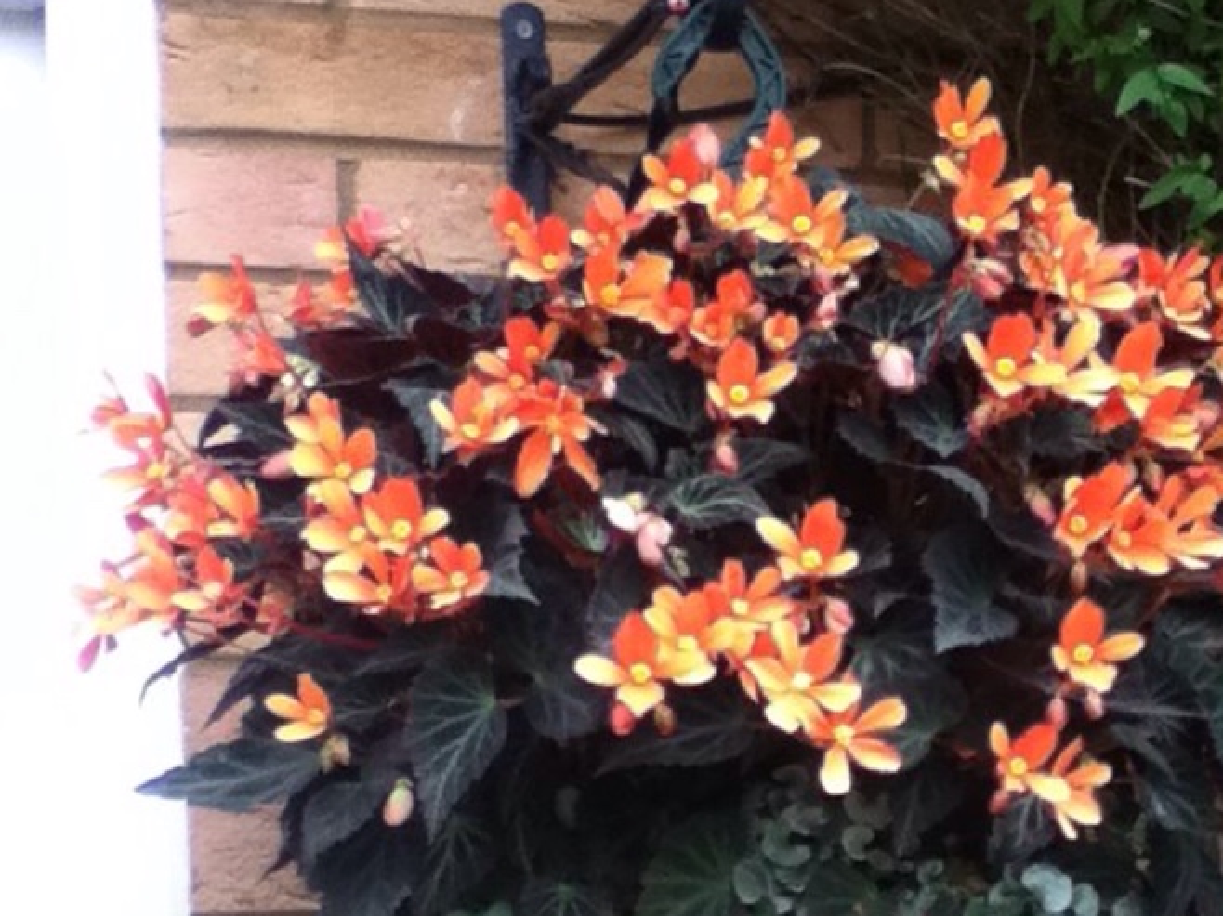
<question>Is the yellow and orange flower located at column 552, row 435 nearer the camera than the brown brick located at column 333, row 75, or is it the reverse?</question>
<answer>the yellow and orange flower</answer>
